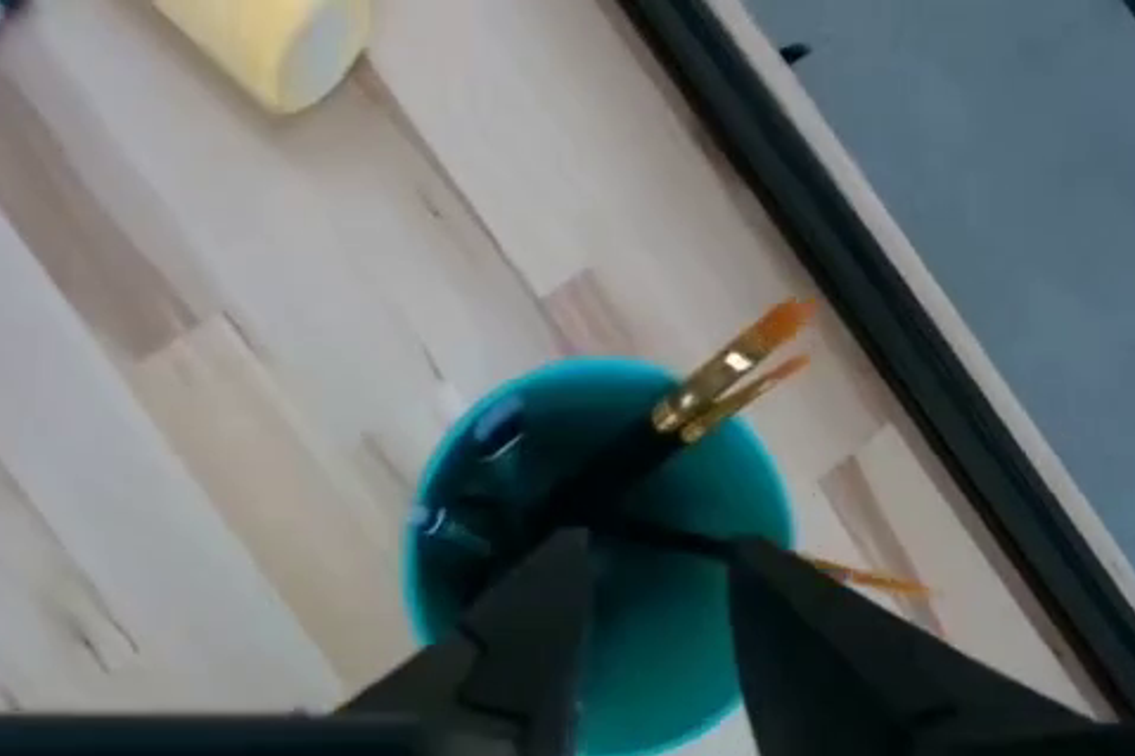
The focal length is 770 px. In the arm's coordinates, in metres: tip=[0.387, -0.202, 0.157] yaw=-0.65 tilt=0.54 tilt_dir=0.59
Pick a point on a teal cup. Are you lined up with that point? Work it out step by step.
Teal cup: at (624, 569)
Going straight down, the gripper lands at: (530, 550)
Error right in the image ≈ 0.014 m
Error up in the image ≈ -0.004 m
Image right, in the arm's axes = (cos(yaw), sin(yaw)) = (cos(-0.65), sin(-0.65)) = (0.796, -0.605)
Image up, in the arm's axes = (-sin(yaw), cos(yaw)) = (0.605, 0.796)
Move = error right · image right + error up · image up = 0.014 · (0.796, -0.605) + (-0.004) · (0.605, 0.796) = (0.009, -0.012) m
Goal = tip + move = (0.387, -0.202) + (0.009, -0.012) = (0.396, -0.214) m
Length of the move = √(0.009² + (-0.012)²) = 0.015 m
Lined up (within 0.02 m)? 0.015 < 0.02, so yes
